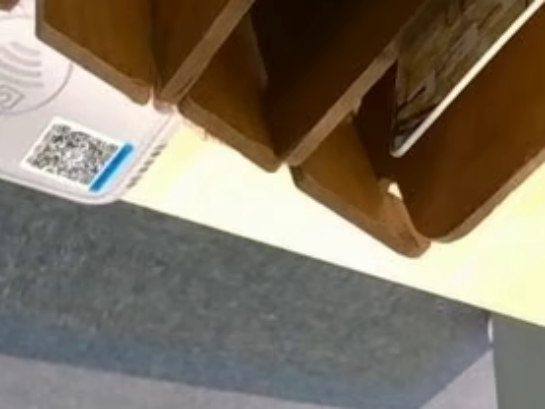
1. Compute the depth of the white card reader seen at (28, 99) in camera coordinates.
It's roughly 25.8cm from the lens.
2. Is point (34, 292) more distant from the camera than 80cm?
yes
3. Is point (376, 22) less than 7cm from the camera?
no
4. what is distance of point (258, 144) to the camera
The camera is 16.6cm from point (258, 144).
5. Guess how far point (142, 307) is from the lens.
164.2cm, roughly.
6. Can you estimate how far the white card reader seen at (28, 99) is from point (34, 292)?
About 135.6cm.
